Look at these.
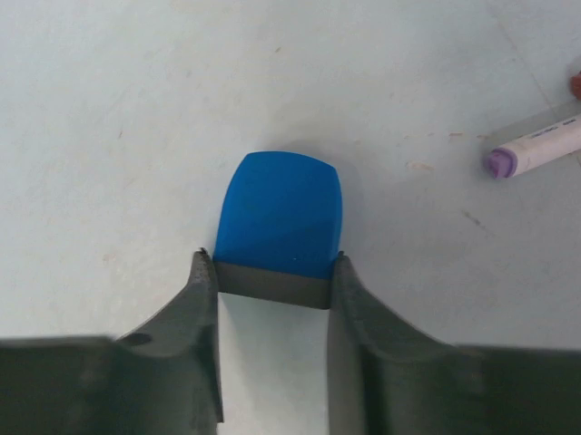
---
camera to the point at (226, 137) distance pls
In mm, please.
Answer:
157 millimeters
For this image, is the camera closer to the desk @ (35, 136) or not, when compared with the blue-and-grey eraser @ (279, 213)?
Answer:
No
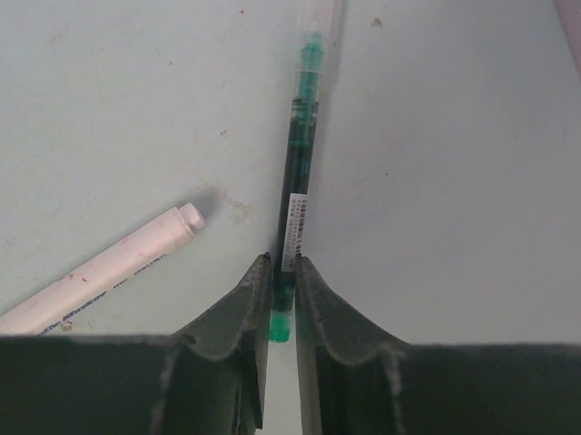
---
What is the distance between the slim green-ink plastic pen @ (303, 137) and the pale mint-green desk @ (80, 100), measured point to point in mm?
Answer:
75 millimeters
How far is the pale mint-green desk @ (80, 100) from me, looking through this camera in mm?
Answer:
123 millimeters
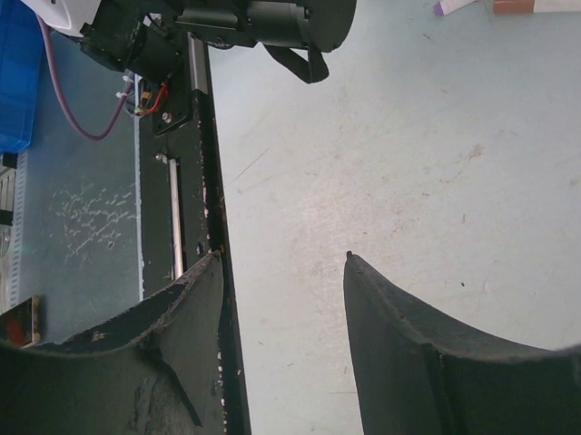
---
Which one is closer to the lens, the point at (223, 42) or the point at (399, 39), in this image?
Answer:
The point at (223, 42)
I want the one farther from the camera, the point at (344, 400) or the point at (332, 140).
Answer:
The point at (332, 140)
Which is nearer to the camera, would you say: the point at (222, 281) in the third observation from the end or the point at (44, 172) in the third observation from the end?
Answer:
The point at (222, 281) in the third observation from the end
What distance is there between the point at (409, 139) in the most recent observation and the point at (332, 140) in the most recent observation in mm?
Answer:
79 millimeters
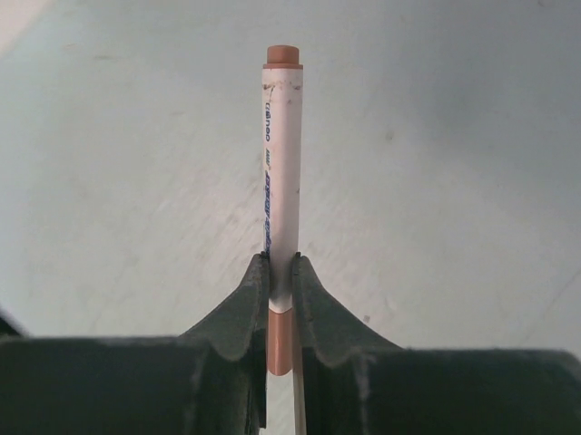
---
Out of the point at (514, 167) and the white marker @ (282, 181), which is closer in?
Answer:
The white marker @ (282, 181)
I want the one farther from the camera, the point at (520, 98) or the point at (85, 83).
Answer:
The point at (85, 83)
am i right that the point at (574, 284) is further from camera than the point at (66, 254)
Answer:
No
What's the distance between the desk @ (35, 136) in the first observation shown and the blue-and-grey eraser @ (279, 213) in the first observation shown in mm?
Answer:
106 millimeters
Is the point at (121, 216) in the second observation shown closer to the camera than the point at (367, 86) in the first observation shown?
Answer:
Yes
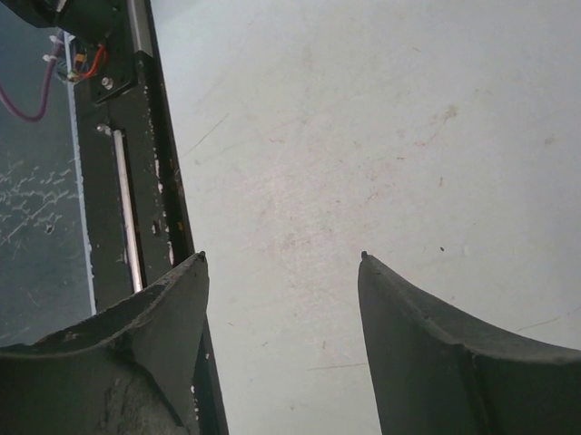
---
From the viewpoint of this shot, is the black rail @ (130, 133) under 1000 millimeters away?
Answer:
Yes
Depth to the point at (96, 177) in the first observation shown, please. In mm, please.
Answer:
155 millimeters
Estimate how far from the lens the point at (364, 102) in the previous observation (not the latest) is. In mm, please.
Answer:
196 millimeters
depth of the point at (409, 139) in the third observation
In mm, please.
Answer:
352 millimeters
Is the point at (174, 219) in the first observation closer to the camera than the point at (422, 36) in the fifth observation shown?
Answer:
Yes
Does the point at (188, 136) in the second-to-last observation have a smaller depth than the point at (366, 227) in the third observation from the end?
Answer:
Yes
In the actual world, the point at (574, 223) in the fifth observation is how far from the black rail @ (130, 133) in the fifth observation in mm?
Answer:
438 millimeters
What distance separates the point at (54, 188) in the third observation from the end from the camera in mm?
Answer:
680 millimeters
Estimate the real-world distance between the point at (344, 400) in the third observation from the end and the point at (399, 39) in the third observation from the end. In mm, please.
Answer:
339 millimeters
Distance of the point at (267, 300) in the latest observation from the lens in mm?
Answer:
360 millimeters
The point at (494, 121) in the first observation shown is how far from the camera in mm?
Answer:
160 millimeters
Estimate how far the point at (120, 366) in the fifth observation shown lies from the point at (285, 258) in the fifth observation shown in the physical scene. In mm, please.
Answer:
290 millimeters
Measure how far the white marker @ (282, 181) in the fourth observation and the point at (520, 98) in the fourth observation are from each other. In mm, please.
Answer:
122 millimeters
